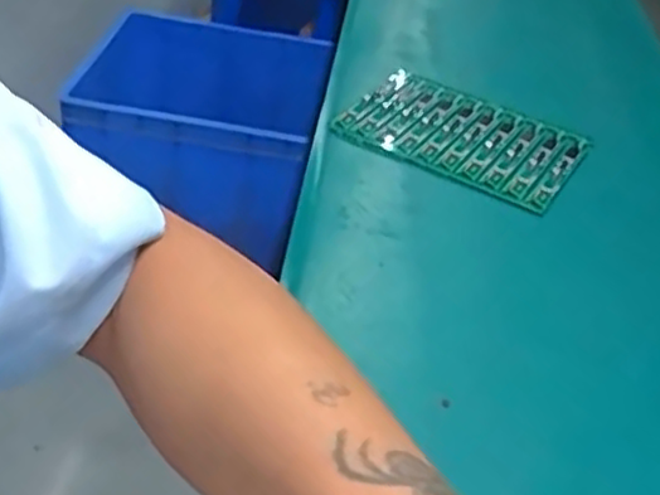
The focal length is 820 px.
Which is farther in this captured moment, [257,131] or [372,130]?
[257,131]

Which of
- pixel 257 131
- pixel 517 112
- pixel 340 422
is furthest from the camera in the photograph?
pixel 257 131

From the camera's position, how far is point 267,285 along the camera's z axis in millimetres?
330

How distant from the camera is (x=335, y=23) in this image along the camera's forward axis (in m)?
1.724

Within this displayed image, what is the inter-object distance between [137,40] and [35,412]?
2.482 ft

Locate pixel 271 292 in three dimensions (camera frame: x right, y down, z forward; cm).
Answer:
(-2.4, 1.8, 32.4)

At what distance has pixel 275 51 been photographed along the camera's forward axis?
5.444 feet

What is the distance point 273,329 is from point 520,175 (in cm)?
32.3

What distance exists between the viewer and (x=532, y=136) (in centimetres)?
62.0

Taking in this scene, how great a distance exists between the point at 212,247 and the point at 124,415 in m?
0.966

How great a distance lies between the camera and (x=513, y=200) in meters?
0.559

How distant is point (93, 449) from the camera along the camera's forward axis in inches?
47.95

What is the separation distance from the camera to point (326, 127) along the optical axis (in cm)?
61.2

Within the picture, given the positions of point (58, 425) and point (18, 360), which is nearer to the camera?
point (18, 360)

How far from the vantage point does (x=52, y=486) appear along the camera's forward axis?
1192 mm

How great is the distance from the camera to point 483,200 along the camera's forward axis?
0.558m

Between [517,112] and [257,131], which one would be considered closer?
[517,112]

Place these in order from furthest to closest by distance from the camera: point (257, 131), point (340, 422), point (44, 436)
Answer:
1. point (257, 131)
2. point (44, 436)
3. point (340, 422)

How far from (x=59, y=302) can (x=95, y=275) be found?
0.017 m

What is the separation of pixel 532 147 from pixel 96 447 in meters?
0.876

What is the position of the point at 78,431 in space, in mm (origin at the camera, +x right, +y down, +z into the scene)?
(-382, 279, 1228)

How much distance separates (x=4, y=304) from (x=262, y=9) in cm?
164.6

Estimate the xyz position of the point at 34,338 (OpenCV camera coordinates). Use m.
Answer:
(-0.115, 0.035, 0.314)
